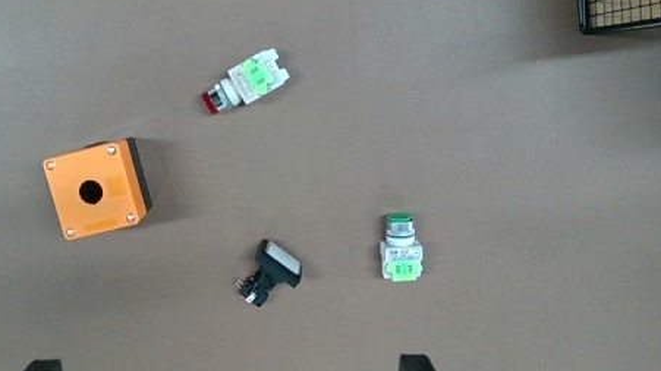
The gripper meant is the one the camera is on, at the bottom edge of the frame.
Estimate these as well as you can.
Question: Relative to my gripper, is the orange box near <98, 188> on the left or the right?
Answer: left

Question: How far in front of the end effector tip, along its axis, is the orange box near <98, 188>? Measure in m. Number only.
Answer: 0.362

